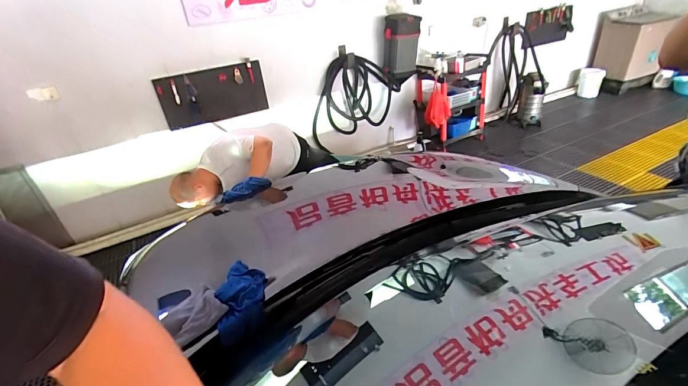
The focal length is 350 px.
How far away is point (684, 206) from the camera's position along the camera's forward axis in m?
0.926

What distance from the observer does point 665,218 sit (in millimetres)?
958

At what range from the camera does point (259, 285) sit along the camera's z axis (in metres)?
0.987

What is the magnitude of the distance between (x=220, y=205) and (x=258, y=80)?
1.453 meters

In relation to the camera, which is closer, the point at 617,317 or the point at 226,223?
the point at 617,317

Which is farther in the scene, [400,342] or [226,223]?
[226,223]

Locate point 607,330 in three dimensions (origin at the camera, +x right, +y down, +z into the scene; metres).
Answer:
(0.803, 0.418, 1.066)

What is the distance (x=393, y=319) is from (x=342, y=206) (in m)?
0.802

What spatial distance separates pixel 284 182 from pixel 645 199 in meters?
1.495

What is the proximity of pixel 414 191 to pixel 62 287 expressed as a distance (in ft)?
6.647

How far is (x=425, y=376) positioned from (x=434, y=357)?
0.259 ft

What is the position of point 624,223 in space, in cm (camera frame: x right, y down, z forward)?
(80.8, 8.9, 101.0)

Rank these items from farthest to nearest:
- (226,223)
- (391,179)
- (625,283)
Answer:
(391,179) → (226,223) → (625,283)

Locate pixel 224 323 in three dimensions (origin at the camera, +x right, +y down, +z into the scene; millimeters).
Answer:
(-305, 334, 894)

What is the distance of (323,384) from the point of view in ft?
4.628

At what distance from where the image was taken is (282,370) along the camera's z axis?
4.275 feet

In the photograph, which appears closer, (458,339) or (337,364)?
(458,339)

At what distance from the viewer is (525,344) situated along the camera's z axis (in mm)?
1206

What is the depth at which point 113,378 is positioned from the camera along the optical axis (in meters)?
0.271

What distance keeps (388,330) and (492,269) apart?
474 mm

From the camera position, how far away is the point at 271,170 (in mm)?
2146

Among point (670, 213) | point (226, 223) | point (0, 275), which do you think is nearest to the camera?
point (0, 275)

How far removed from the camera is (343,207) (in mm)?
2043
